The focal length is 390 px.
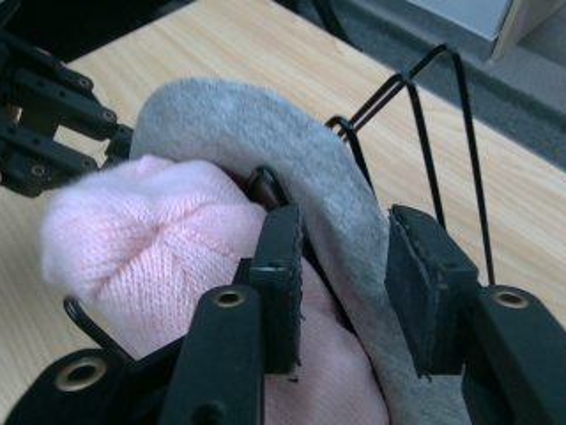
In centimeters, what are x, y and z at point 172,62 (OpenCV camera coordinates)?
(-12.3, -16.8, 44.2)

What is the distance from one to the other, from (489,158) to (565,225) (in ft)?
0.27

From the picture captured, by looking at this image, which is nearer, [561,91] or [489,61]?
[561,91]

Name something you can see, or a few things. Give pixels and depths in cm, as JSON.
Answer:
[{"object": "pink cloth", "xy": [158, 231], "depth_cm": 9.2}]

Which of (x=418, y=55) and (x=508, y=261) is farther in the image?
(x=418, y=55)

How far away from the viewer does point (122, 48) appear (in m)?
0.47

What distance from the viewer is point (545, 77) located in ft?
3.86

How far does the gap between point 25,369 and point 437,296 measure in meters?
0.30

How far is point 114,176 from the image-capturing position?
0.12 meters

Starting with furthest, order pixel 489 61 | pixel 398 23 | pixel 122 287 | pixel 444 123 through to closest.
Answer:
pixel 398 23 > pixel 489 61 > pixel 444 123 > pixel 122 287

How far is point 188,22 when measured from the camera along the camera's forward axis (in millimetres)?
482

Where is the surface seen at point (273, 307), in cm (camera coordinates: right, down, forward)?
(-0.2, 1.7, 7.1)

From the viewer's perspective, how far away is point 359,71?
0.41 meters

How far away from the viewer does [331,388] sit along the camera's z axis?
109 mm

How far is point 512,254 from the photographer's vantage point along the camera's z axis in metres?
0.28

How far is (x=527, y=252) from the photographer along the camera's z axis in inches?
10.97

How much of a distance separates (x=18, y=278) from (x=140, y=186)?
0.876ft

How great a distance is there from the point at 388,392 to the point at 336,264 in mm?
41
